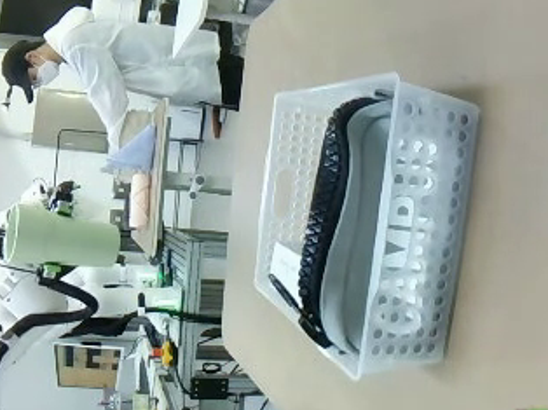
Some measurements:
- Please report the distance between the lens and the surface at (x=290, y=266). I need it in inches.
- Depth: 22.9 inches.
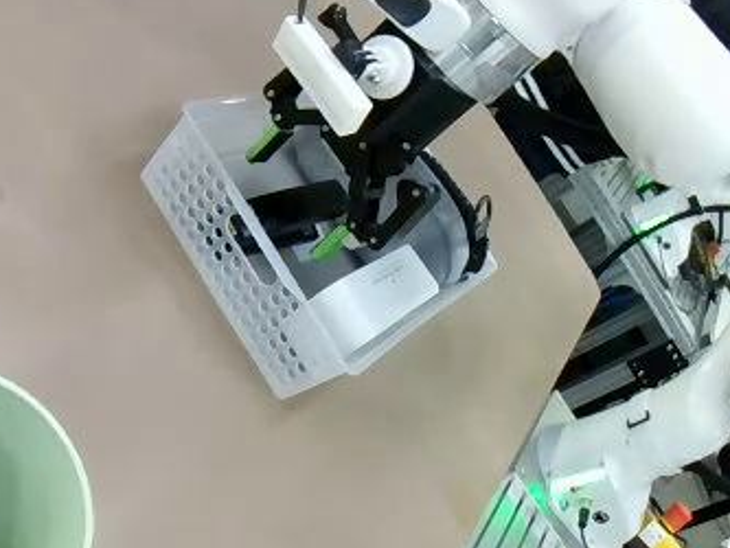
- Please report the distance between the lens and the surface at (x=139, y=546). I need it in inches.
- Depth: 16.3 inches.
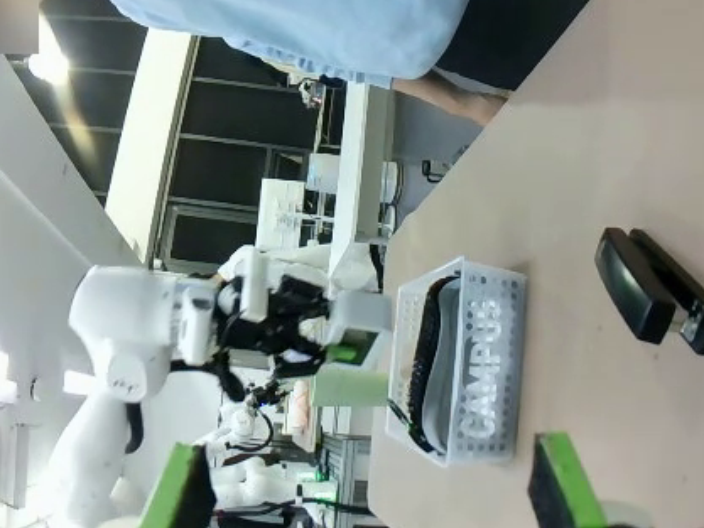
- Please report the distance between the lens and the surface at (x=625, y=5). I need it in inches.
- Depth: 17.7 inches.
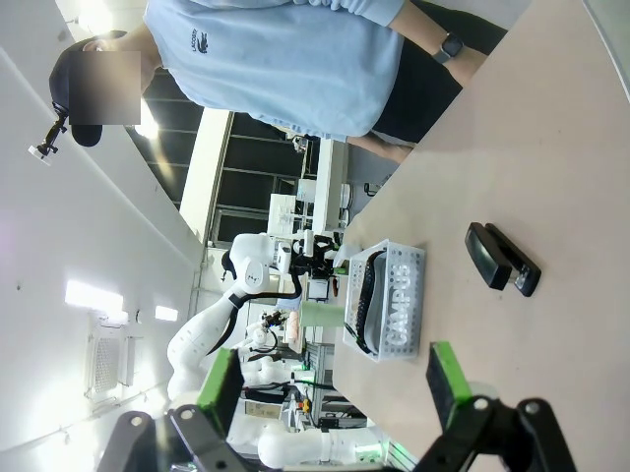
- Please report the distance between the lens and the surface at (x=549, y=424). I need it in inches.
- Depth: 3.4 inches.
